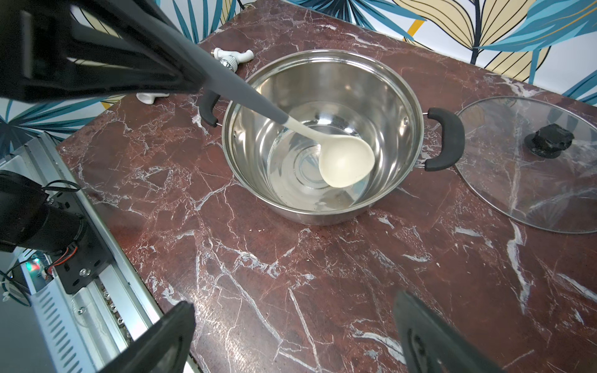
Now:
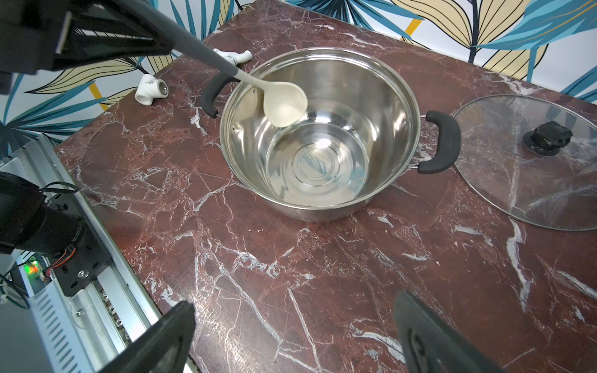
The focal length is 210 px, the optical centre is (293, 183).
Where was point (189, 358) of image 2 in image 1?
[190, 357]
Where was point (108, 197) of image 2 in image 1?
[109, 196]
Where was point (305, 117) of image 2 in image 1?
[307, 120]
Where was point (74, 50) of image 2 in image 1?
moved
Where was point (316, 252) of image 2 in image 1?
[316, 252]
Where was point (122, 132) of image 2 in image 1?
[124, 131]
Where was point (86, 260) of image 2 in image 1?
[88, 258]
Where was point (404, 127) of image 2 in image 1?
[408, 131]
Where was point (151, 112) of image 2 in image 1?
[153, 111]
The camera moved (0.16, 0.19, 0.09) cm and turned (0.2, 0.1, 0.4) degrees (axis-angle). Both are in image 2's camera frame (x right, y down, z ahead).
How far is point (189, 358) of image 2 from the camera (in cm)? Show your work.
Match in image 1: (190, 357)
Lens distortion: small, but non-square pixels can throw off triangulation
Depth by eye ~ 27.6 cm
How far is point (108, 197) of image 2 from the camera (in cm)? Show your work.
Match in image 1: (109, 196)
Lens distortion: small
With the camera's turn undone = (109, 196) rotated by (-0.2, -0.1, -0.4) degrees = (108, 198)
Shift in y = 198 - 197 = 1 px, too small to triangulate
Depth by eye ~ 40.0 cm
